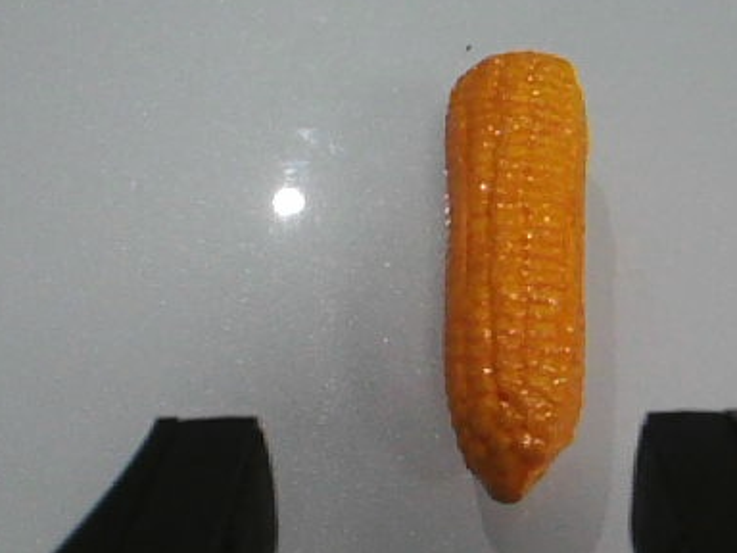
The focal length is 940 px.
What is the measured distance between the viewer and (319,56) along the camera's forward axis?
1.129 feet

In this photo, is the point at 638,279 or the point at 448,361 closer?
the point at 448,361

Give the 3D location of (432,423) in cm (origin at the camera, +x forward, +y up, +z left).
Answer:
(27.9, -4.3, -1.9)

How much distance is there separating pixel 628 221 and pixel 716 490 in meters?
0.217

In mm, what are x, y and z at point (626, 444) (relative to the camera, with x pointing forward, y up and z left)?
(271, -48, -74)

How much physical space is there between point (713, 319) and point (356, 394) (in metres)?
0.111

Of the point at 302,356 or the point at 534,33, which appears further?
the point at 534,33

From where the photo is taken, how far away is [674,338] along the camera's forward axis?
284mm

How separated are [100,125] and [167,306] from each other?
7.7cm

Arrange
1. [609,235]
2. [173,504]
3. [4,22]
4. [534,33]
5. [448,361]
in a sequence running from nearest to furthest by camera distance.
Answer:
[173,504] → [448,361] → [609,235] → [534,33] → [4,22]

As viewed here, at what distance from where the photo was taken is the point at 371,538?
0.874 ft

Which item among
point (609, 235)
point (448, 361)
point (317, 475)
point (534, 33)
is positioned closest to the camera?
point (448, 361)

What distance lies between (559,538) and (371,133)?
14.7 cm

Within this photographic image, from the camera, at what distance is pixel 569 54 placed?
13.19 inches

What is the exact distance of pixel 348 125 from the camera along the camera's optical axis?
32.9cm

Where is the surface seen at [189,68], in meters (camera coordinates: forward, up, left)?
(0.347, 0.076, 0.065)

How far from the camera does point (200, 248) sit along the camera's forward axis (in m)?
0.312

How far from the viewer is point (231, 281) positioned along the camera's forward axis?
0.306 m

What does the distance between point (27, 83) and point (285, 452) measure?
170 mm

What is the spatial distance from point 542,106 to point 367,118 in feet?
0.256

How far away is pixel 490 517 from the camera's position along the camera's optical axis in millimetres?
266

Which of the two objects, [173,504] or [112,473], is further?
[112,473]

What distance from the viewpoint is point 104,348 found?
0.299 meters
